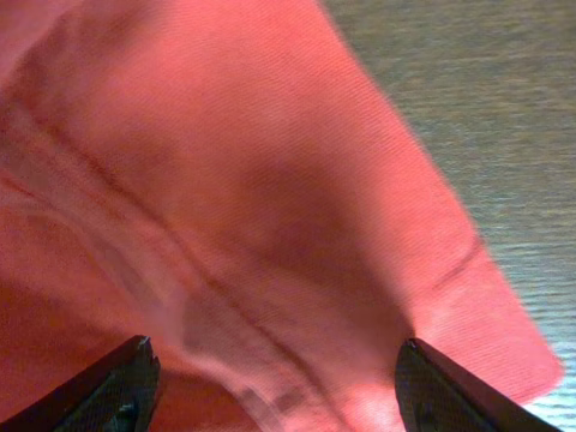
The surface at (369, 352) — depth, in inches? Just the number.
4
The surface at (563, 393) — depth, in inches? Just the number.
4
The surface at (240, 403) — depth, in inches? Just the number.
4
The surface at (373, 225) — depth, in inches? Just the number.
4
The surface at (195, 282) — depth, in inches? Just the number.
4
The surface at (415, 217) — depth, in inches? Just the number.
4
